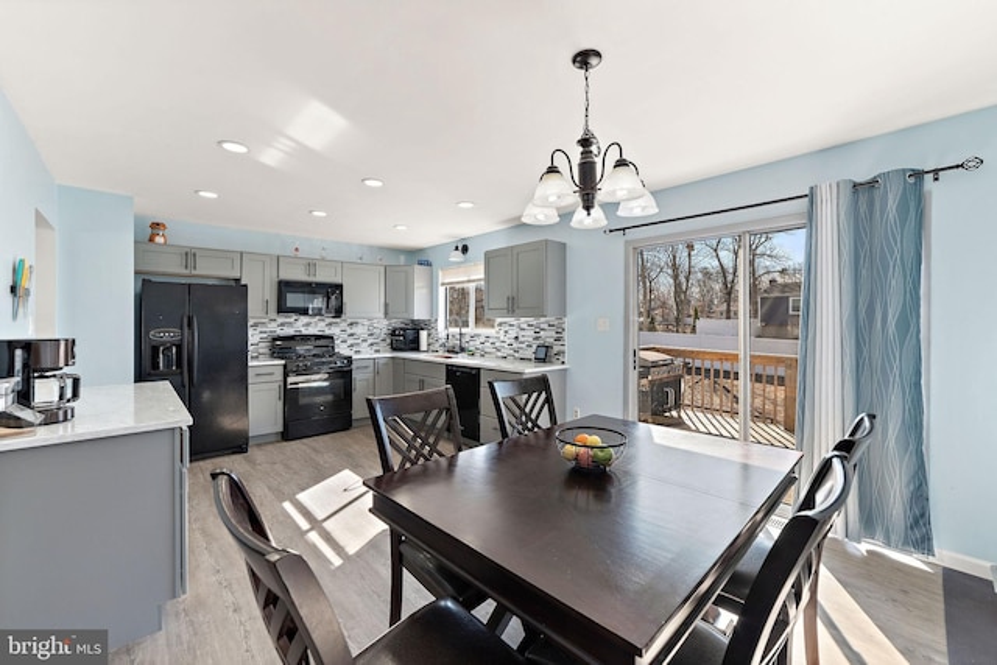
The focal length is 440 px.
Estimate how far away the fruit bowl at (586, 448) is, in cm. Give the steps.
Edges: (556, 442), (625, 446)
Actual size ≈ 24.8 cm
Apparent size = sqrt((625 - 556)^2 + (446 - 442)^2) = 69 px
Distance from the camera = focal length * actual size / apparent size = 440 * 24.8 / 69 = 158.1 cm
